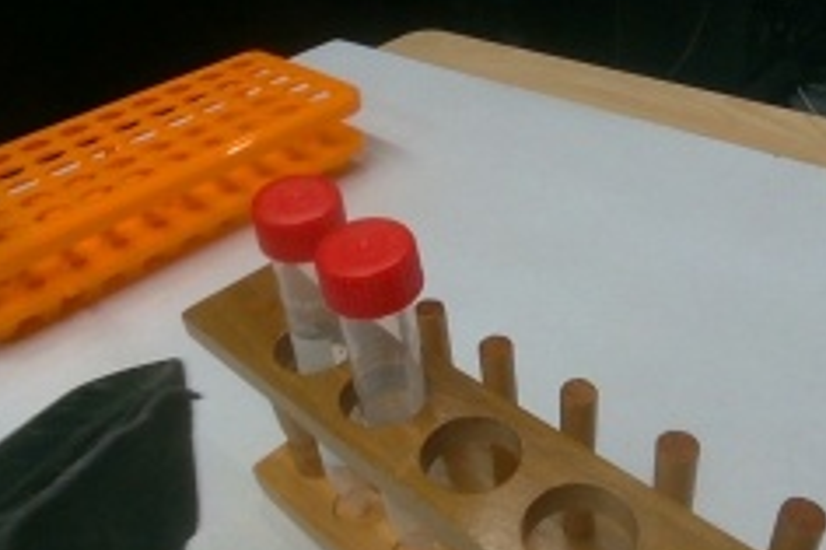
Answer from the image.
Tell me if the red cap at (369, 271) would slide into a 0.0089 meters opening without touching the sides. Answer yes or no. No.
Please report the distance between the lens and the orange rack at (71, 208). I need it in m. 0.365 meters.
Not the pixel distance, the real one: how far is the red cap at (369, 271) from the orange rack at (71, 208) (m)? 0.285 meters.
